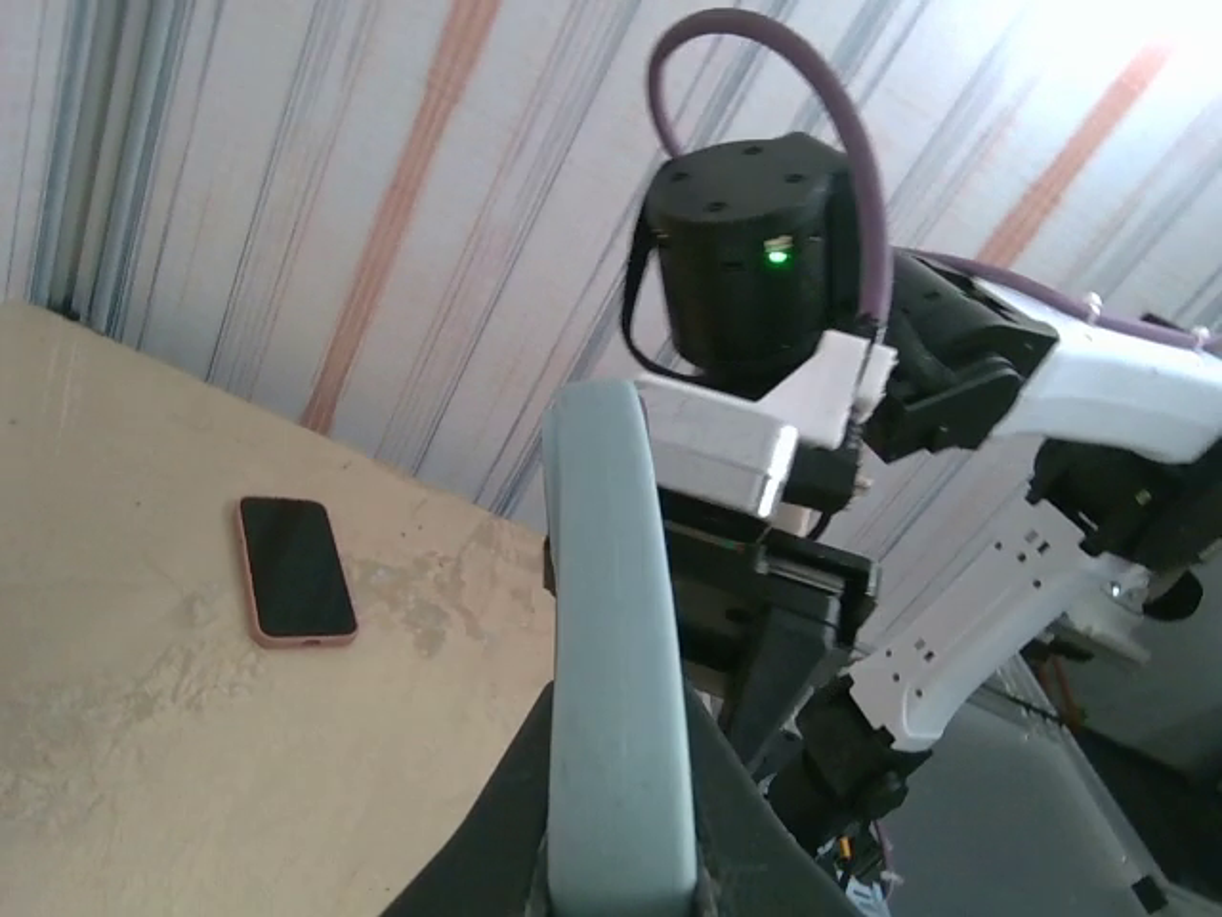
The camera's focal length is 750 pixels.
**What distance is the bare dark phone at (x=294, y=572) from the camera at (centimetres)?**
Roughly 56.6 centimetres.

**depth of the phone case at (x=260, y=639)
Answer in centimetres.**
Roughly 51.1 centimetres.

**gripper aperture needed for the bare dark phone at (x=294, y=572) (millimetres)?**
Roughly 72 millimetres.

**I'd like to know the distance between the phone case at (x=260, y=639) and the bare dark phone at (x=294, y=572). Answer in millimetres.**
Roughly 66 millimetres.

